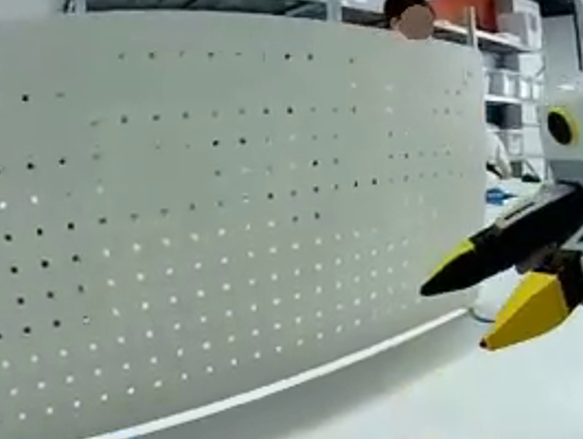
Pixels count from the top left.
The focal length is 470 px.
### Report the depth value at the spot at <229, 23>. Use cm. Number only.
37.7

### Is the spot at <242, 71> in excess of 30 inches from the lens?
No

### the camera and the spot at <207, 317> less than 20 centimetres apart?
No

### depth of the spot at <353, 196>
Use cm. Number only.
48.0

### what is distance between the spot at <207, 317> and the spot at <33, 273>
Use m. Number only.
0.159

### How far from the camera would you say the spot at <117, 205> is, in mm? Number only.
349

